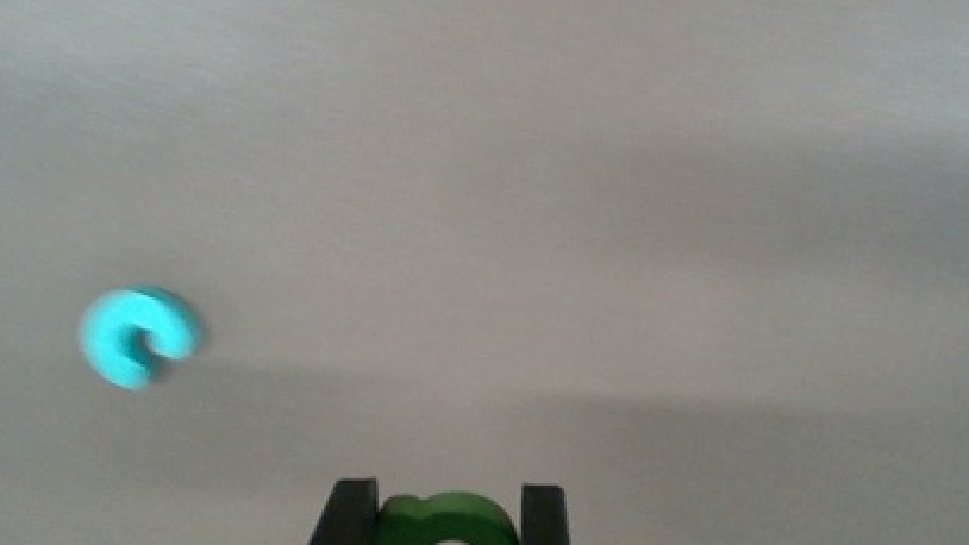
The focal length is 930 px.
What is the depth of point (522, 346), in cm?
23.4
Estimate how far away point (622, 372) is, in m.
0.23
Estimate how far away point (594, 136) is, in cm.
22.7
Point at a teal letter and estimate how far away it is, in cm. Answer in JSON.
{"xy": [141, 339], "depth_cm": 23.6}
